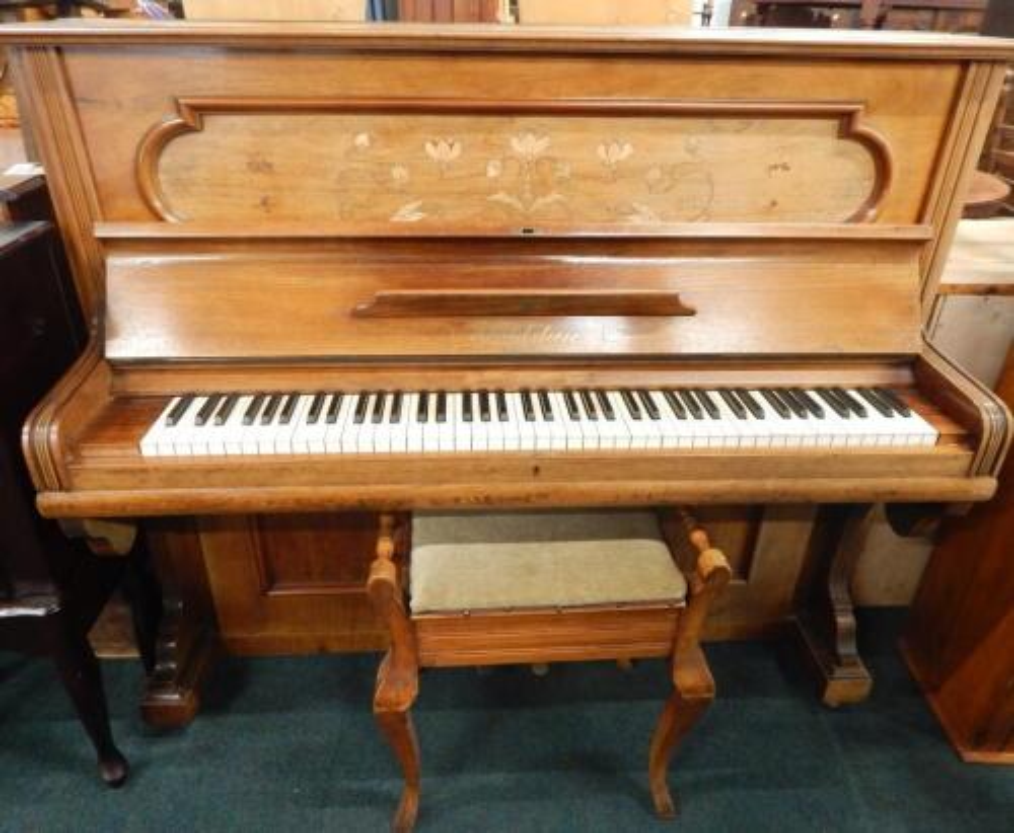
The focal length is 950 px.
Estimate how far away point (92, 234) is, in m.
1.53
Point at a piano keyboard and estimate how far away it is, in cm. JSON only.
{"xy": [530, 418], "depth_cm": 147.5}
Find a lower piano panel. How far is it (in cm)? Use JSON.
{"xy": [339, 548], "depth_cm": 192.6}
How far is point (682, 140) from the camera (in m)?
1.55
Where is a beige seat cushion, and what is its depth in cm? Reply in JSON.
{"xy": [540, 560], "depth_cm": 151.6}
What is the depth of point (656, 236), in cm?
154.3
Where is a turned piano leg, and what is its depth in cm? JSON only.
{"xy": [834, 604], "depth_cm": 194.6}
